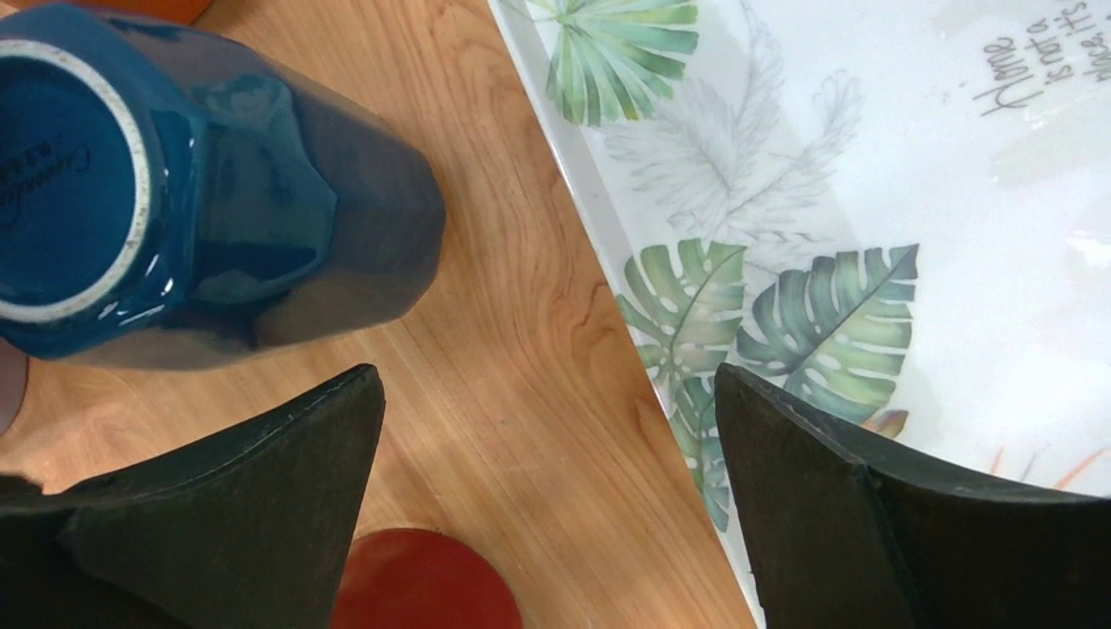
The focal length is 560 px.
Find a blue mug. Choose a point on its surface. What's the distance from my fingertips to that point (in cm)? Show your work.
Where the fingertips would meet: at (527, 379), depth ≈ 14.9 cm
Blue mug: at (222, 206), depth ≈ 9.8 cm
Ahead = object depth − fingertip depth = 9.8 − 14.9 = -5.1 cm
Right of the fingertips ≈ -5.2 cm
Down from the fingertips ≈ -3.6 cm
Total distance = √(ahead² + right² + down²) = √((-5.1)² + (-5.2)² + (-3.6)²) = 8.1 cm
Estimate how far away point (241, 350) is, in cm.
12.1
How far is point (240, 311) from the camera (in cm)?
10.9
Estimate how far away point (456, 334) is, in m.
0.20
